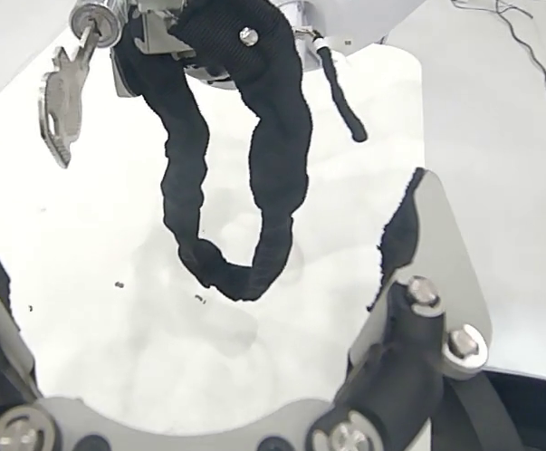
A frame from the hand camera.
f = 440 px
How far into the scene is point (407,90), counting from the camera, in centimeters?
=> around 65.5 cm
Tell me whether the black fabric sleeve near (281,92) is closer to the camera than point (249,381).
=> yes
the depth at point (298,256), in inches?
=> around 18.5 in
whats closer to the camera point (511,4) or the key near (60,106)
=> the key near (60,106)
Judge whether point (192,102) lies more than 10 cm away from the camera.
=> yes
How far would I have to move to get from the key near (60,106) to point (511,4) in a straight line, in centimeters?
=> around 256.0 cm
